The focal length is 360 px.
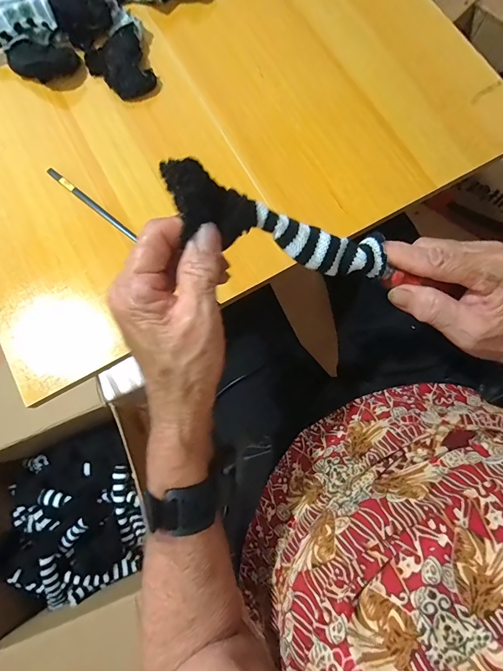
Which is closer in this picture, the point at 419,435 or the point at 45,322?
the point at 419,435

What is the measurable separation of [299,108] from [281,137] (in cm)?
4.3

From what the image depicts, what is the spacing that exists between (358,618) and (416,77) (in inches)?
19.37

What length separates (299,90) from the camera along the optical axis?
1.340 ft

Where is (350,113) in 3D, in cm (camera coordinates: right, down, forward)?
(10.8, -24.2, 39.8)

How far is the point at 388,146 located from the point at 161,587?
447 mm

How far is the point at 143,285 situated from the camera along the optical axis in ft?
0.654

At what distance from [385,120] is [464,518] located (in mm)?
384

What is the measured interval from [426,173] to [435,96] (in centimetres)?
9.5

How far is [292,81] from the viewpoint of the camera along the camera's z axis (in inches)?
16.16

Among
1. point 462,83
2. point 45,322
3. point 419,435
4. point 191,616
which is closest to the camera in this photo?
point 191,616

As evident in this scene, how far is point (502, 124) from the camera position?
15.33 inches

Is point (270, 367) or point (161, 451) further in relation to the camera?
point (270, 367)

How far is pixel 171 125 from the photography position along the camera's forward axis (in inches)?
15.94

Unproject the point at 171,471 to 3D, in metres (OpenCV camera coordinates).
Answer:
(-0.051, 0.086, 0.229)

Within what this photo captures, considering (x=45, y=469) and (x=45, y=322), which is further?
(x=45, y=469)

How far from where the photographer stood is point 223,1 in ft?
1.406

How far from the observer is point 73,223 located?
378 mm

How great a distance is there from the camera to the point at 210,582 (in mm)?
251

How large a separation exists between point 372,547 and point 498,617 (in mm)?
65

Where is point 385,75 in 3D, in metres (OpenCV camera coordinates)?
(0.149, -0.290, 0.406)

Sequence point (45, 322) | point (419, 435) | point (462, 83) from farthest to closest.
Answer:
1. point (462, 83)
2. point (45, 322)
3. point (419, 435)

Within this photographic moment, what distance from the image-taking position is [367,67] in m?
0.410
